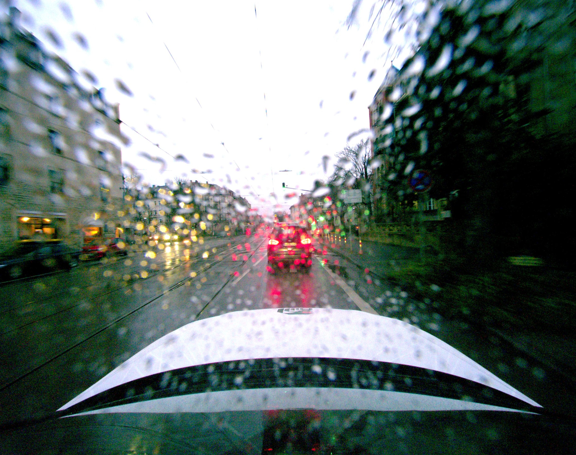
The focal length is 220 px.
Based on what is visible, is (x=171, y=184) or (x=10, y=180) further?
(x=171, y=184)

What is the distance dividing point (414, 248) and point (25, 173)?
27.3 meters

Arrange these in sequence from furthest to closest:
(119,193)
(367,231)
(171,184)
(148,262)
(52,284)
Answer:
(171,184) > (119,193) > (367,231) > (148,262) > (52,284)

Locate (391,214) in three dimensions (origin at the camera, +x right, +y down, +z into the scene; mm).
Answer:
(9737, -1134, 21171)

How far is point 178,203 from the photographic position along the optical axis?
4485 centimetres

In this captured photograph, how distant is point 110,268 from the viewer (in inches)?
416

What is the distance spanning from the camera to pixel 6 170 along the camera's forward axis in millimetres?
15204

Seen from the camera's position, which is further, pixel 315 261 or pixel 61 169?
pixel 61 169

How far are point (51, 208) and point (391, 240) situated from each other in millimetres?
26819

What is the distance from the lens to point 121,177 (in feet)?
86.6

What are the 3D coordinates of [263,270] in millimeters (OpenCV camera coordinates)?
(-1056, 1629, 7979)

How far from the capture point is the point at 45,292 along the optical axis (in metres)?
5.95

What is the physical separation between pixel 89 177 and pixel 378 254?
27.9 m

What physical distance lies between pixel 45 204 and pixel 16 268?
37.1ft

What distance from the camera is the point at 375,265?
8212 millimetres

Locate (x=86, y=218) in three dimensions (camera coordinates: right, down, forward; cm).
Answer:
(-2007, -76, 2107)

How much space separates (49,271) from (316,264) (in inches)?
563

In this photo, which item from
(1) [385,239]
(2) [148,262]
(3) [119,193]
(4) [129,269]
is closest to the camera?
(4) [129,269]

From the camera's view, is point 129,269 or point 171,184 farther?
point 171,184

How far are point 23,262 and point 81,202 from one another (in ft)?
45.5

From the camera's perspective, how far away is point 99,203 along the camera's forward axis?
75.3 ft

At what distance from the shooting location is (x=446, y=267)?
4.80 metres

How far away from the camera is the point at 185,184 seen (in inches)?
1759
